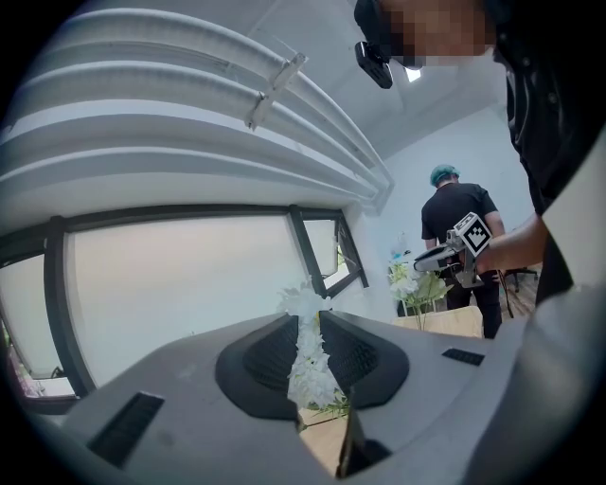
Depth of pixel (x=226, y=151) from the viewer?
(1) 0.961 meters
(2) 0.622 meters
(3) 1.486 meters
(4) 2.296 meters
2
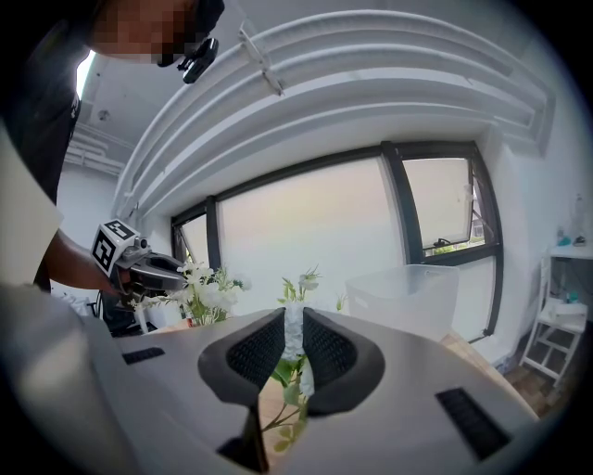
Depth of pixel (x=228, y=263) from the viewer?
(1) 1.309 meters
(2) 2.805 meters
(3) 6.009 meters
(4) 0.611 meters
1
